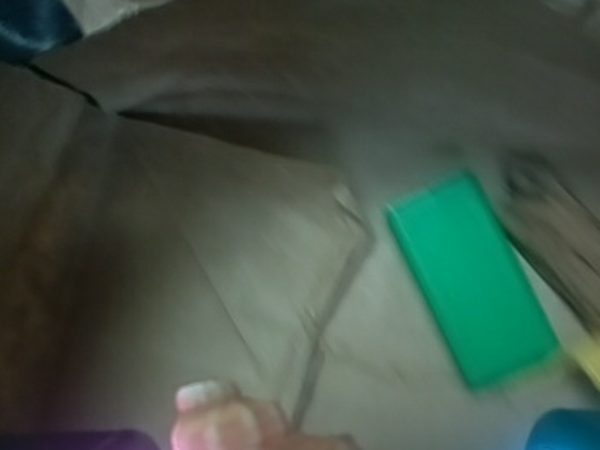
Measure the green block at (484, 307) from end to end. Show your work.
Physical size ≈ 6.1 cm
Edge pixels: (428, 190), (516, 372)
Size in pixels = sqrt((516 - 428)^2 + (372 - 190)^2) = 202 px
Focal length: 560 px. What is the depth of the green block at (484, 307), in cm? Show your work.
Distance = focal length * physical size / size in pixels = 560 * 6.1 / 202 = 16.9 cm
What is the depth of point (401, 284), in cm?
17.6
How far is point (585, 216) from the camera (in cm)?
16.7
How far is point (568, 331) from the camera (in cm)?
16.6
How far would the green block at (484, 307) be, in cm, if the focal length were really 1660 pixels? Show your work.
Distance = focal length * physical size / size in pixels = 1660 * 6.1 / 202 = 50.1 cm
